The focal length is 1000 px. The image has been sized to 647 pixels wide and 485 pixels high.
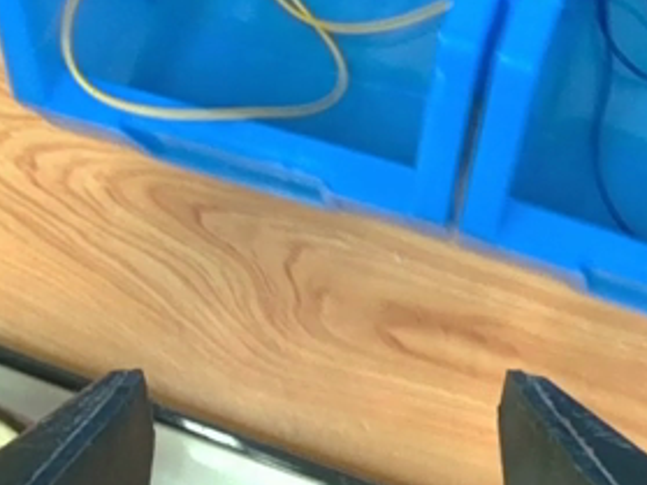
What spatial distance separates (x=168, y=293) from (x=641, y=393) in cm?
17.5

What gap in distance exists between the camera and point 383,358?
14.13 inches

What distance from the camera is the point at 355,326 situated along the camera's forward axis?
362 mm

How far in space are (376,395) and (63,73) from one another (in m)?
0.15

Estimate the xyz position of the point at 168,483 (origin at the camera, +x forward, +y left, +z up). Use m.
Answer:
(0.358, 0.056, -0.087)

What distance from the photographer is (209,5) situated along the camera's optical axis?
15.38 inches

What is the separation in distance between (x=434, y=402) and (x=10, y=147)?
0.635 feet

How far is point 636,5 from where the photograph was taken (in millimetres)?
364

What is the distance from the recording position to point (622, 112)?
0.36 meters

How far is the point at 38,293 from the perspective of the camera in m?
0.38

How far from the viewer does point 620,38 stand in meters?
0.36

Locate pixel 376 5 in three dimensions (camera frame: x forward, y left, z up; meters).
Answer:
(0.379, -0.020, 0.089)

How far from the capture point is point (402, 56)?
1.226 feet

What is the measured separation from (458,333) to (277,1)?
0.472 ft

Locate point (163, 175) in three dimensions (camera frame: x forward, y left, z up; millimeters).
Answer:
(384, 61, 26)

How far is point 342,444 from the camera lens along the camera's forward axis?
356mm

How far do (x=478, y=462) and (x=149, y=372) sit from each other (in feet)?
0.41

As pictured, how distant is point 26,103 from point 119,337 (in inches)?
3.70
